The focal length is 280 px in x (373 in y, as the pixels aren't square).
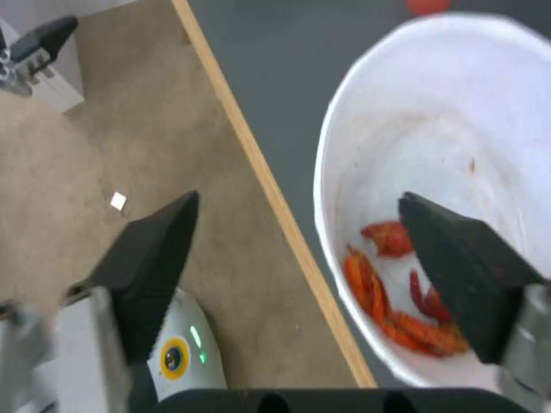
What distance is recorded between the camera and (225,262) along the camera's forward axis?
3.589ft

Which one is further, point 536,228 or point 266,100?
point 266,100

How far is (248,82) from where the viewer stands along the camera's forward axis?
1.168 ft

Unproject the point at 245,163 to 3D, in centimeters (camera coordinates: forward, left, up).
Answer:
(117.0, 13.1, 13.2)

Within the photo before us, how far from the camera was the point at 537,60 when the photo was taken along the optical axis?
22.8 centimetres

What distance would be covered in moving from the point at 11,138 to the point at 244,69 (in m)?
1.582

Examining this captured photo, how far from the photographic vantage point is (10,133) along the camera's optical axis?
133.9cm

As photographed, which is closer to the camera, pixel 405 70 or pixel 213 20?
pixel 405 70

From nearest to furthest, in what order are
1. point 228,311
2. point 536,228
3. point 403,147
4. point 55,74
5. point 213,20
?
point 536,228 < point 403,147 < point 213,20 < point 228,311 < point 55,74

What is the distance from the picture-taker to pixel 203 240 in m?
1.123

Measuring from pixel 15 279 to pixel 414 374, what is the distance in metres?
1.572

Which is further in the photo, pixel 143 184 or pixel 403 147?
pixel 143 184

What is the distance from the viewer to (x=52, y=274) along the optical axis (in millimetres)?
1163

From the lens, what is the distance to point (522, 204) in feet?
0.863

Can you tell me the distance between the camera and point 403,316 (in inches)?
10.52

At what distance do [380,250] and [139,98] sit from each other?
133.8cm

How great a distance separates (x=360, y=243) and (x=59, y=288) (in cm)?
132.5

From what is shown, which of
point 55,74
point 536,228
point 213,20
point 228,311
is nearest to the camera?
point 536,228

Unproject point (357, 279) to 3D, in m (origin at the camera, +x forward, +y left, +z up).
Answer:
(0.265, -0.077, -0.053)

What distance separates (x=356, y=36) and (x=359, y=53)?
2.0cm

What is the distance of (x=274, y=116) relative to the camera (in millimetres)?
342

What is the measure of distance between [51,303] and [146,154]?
597mm

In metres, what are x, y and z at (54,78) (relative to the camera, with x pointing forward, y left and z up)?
(1.208, 0.975, 0.419)
